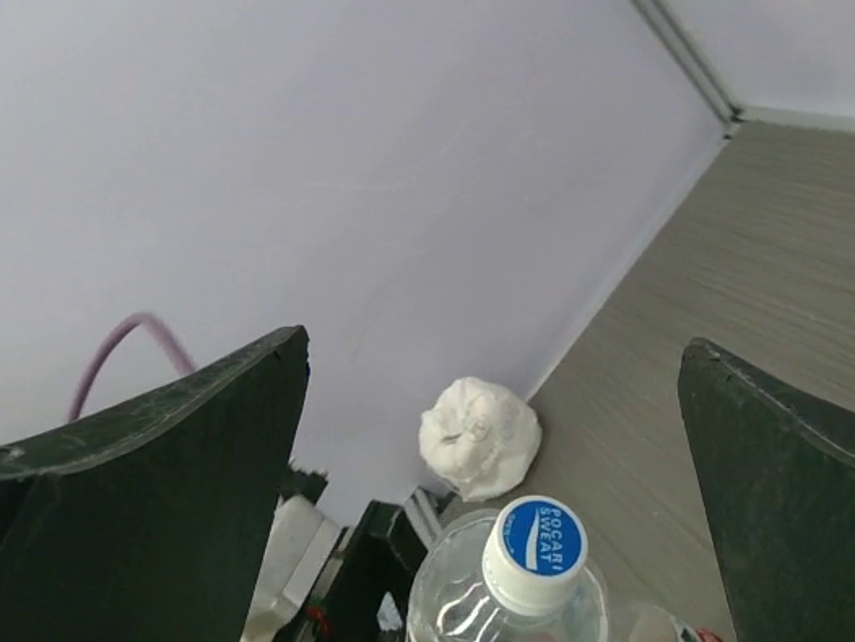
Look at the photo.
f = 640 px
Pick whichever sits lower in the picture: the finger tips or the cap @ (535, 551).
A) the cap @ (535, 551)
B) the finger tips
A
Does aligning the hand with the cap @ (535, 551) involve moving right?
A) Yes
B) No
A
